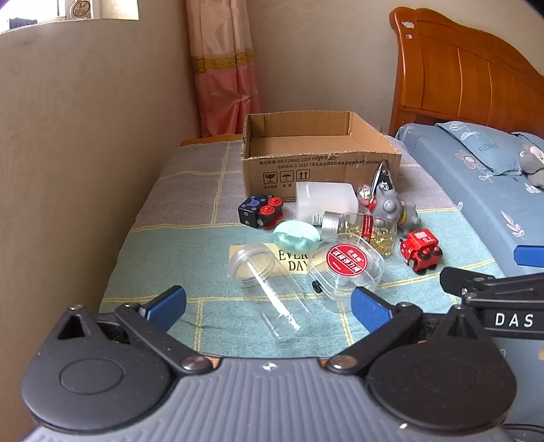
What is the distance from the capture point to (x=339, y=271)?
240mm

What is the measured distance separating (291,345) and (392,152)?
33.5 centimetres

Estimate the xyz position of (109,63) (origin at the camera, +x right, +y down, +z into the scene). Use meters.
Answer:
(-0.296, -0.305, 0.326)

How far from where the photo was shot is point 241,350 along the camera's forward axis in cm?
22.1

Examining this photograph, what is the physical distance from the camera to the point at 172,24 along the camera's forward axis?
558 mm

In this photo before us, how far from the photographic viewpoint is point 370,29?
86.4 cm

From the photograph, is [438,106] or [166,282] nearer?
[166,282]

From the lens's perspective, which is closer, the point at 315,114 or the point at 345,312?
the point at 345,312

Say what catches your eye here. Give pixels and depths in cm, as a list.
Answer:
- white container (326, 201): 32.5 cm
- red label (346, 268): 24.3 cm
- red toy train (422, 250): 26.7 cm
- mint case (295, 234): 30.6 cm
- grey toy (394, 203): 29.8 cm
- capsule bottle (364, 227): 28.2 cm

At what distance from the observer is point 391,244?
0.29 metres

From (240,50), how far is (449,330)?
93.7 centimetres

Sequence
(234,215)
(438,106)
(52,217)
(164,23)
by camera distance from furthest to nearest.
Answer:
(438,106), (164,23), (234,215), (52,217)

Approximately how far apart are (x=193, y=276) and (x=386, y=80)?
130.3cm

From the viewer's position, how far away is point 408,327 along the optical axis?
7.4cm

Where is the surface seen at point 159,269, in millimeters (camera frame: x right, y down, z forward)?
(-140, 53, 300)

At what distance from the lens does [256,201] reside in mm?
354

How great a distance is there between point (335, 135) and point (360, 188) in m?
0.25

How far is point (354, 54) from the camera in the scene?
38.08 inches
